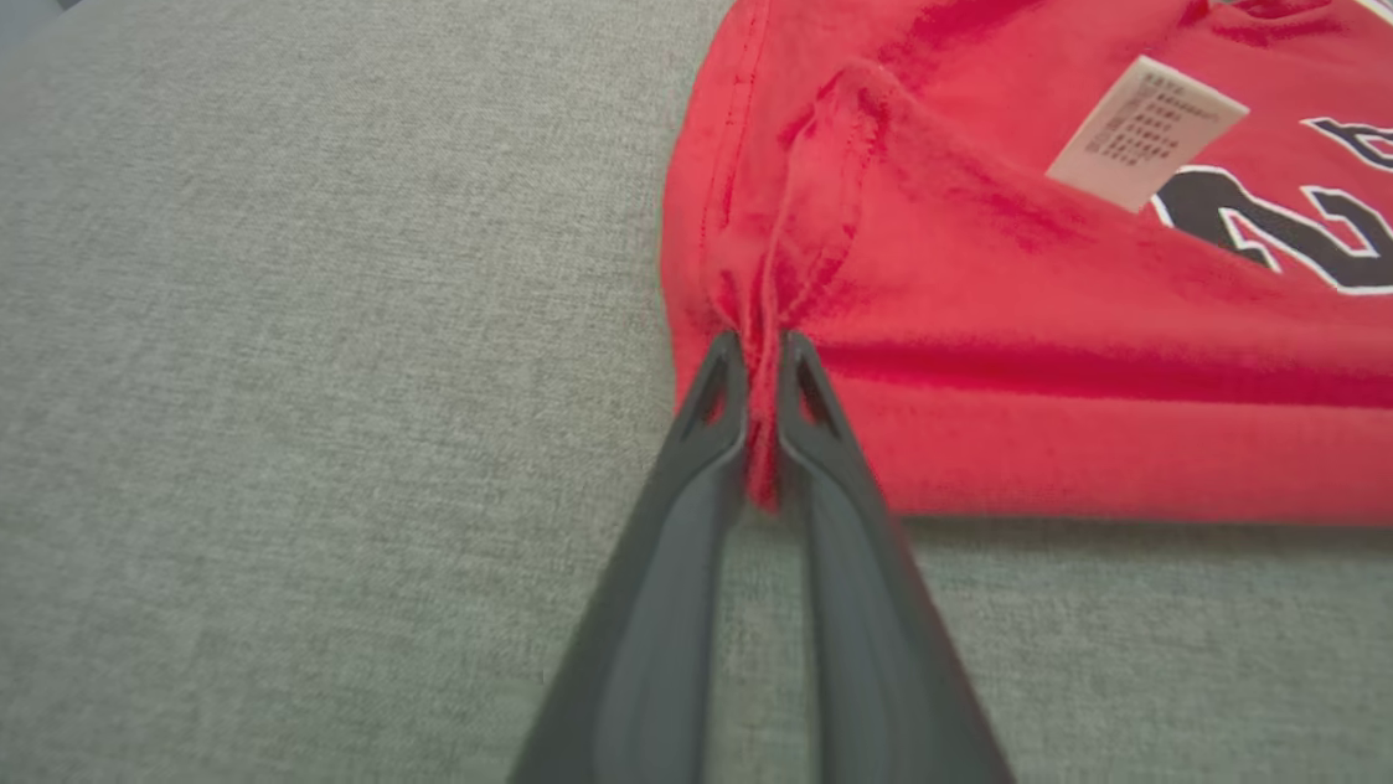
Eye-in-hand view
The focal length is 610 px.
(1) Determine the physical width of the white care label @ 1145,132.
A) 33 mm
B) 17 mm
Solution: A
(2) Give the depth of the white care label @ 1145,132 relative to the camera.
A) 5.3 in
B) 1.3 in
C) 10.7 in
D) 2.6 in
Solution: A
